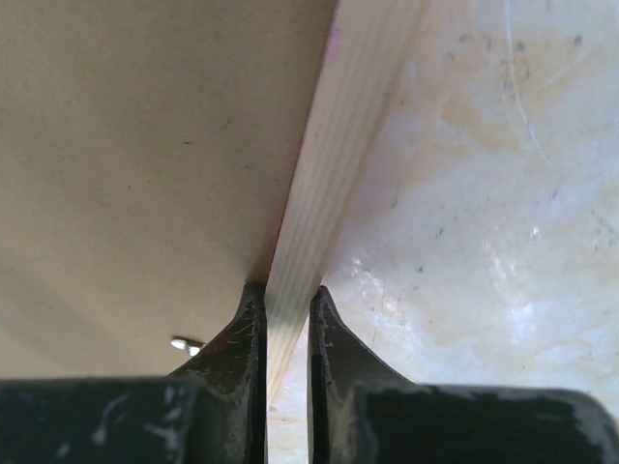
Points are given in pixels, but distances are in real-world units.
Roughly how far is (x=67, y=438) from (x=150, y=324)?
173 mm

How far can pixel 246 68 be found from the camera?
10.4 cm

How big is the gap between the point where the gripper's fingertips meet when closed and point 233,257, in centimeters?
2.5

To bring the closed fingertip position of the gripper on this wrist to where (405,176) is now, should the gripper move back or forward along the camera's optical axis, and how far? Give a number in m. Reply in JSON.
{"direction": "back", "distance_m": 0.033}

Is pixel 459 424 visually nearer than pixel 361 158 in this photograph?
Yes

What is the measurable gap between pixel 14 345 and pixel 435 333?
23.7cm

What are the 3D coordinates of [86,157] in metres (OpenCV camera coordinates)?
(-0.072, -0.024, 0.134)

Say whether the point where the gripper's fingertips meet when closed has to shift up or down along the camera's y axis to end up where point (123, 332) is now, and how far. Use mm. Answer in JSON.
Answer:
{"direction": "down", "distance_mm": 27}

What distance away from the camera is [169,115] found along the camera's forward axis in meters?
0.118

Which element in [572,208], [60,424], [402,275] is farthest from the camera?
[402,275]

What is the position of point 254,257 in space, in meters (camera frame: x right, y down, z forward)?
(-0.019, 0.009, 0.149)

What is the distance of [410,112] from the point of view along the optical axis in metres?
0.104

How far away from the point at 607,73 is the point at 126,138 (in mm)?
125

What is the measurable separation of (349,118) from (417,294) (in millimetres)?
70

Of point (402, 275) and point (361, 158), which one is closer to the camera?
point (361, 158)

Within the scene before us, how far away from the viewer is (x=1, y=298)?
0.207 m

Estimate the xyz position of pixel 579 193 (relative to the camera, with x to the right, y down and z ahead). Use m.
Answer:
(0.071, -0.010, 0.110)

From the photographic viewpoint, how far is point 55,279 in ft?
0.606

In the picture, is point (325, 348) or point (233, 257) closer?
point (325, 348)

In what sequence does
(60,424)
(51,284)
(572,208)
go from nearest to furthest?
(60,424), (572,208), (51,284)

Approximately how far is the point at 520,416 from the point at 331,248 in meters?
0.108

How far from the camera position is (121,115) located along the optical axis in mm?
121

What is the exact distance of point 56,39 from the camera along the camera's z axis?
0.109m

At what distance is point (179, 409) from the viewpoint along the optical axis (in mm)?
32

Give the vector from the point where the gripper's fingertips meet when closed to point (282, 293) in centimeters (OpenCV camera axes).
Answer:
(-0.4, 0.1, 0.4)

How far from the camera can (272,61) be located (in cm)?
10.2
